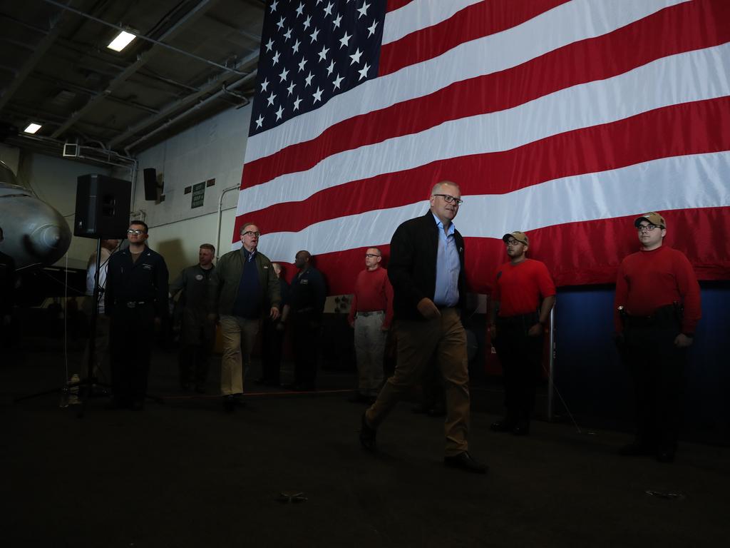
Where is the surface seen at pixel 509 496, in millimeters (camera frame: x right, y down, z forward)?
(574, 882, 2156)

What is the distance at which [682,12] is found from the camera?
131 inches

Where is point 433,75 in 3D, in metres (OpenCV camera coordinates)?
(0.59, -1.69, 4.62)

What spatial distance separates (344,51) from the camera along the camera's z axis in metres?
5.49

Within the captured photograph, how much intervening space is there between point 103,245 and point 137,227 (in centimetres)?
117

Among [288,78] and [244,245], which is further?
[288,78]

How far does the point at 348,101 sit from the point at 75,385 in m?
3.42

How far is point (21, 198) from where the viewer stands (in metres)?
6.80

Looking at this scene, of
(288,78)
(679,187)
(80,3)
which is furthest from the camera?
(80,3)

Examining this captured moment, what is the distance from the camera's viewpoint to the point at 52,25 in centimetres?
866

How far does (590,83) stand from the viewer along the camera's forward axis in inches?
144

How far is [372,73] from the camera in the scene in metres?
5.12

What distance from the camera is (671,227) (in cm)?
316

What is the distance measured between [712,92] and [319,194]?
3262mm

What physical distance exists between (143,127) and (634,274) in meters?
13.0

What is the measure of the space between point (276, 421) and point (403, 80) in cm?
312

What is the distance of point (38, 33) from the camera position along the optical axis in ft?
30.4

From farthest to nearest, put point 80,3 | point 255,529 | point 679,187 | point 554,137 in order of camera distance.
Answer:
point 80,3 > point 554,137 > point 679,187 > point 255,529

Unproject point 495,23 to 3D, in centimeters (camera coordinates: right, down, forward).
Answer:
(103, -196, 425)

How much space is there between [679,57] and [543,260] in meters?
1.46

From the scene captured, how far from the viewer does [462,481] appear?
7.63ft

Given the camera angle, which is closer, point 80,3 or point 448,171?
point 448,171

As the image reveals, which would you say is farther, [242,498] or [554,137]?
[554,137]
